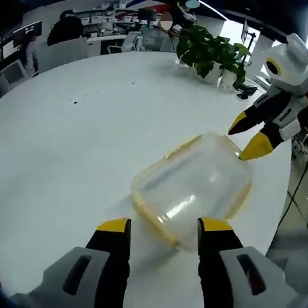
Operator: If I'm looking through this camera, how far away is the white round table at 64,141 (mm)? Roughly is fine.
Robot: 242
Operator: What's the camera's distance to point 140,173 (mm)? Roughly is fine.
Robot: 228
Operator: Find the depth of the potted green plant at 212,52. Measure in mm. Roughly is fine.
Robot: 416
